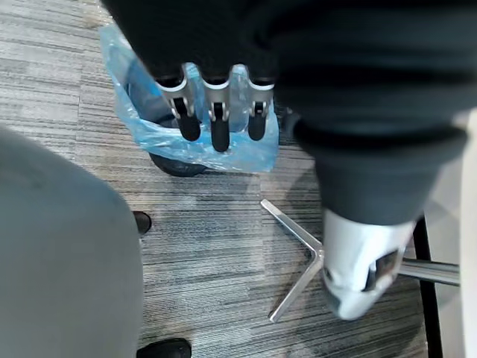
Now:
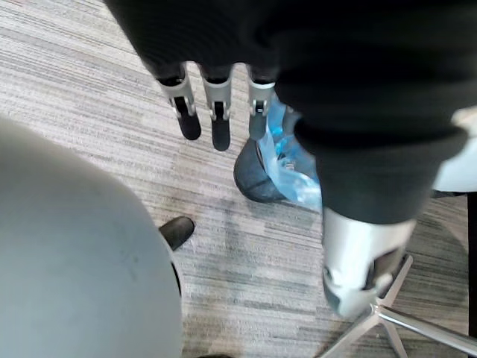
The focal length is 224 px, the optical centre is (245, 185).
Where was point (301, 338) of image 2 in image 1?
[254, 298]
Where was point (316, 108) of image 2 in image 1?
on the gripper
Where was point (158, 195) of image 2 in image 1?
hidden
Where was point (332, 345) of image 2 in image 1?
[285, 297]
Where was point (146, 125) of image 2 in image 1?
[29, 117]
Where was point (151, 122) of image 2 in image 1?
[36, 113]
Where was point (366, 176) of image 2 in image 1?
on the gripper
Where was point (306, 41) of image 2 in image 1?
on the gripper
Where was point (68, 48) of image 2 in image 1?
out of view
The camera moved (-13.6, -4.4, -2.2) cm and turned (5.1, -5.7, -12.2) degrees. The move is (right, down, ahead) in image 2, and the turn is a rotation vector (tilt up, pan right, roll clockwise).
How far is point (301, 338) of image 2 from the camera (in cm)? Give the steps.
Match in image 1: (254, 298)
Lens distortion: small
With the camera's turn undone = (254, 298) rotated by (-5.1, 5.7, 12.2) degrees = (250, 326)
Disparity in x = 250 − 301 = -51 px
Pixels from centre = 250 − 245 = 5 px
Depth = (focal length × move right − pixels from centre × move ahead) ÷ disparity = (224 × (-13.6) − 5 × (-2.2)) ÷ (-51) = (-3046.4 − (-11)) ÷ (-51) = -3035.4 ÷ (-51) = 59.5 cm
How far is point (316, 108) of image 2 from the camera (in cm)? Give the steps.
Match in image 1: it moves with the camera, so can't triangulate
Estimated depth ≈ 5.0 cm
